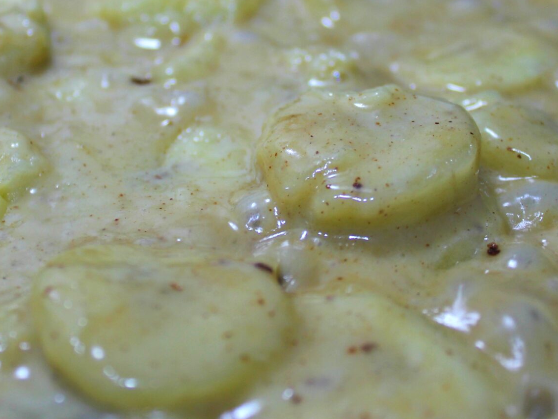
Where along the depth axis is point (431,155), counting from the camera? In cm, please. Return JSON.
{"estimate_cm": 18.3}
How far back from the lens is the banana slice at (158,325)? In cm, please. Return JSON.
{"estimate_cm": 16.3}
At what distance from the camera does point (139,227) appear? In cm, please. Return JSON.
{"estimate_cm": 18.9}
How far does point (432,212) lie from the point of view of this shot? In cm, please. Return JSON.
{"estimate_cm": 18.5}
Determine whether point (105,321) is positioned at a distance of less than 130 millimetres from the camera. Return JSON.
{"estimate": false}
